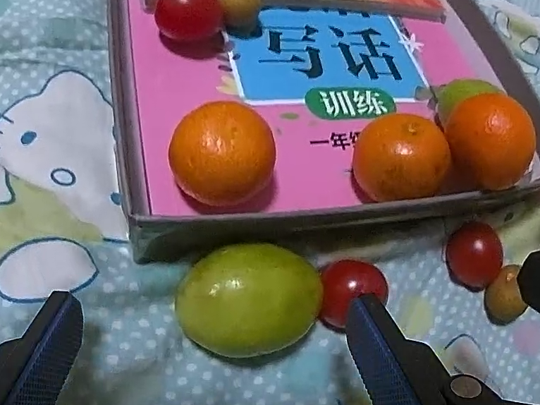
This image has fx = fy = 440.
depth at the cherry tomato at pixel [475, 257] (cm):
17.2
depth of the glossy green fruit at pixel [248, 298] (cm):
13.0
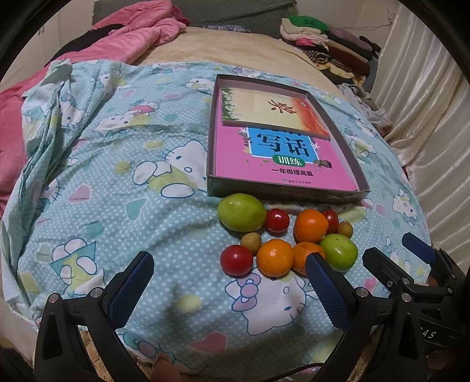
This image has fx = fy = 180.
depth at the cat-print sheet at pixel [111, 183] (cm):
18.6
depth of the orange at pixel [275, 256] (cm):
16.0
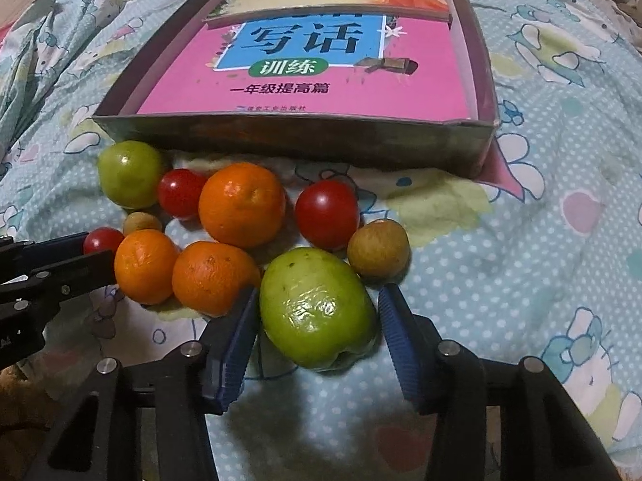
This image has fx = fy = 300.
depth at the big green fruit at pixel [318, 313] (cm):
9.5
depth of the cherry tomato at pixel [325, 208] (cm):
12.3
